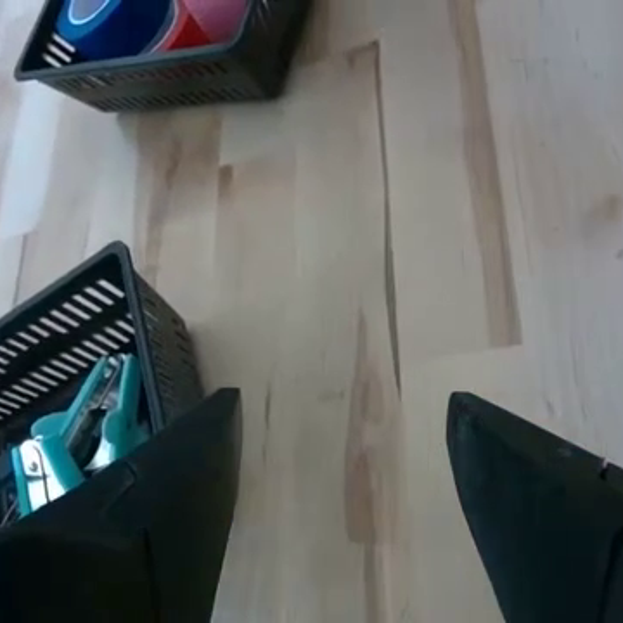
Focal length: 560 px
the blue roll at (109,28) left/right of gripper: left
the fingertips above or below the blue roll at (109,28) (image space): below
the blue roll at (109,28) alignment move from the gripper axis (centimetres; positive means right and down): -10.5, -9.7
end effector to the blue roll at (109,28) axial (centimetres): 22.1
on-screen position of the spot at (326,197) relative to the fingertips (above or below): above
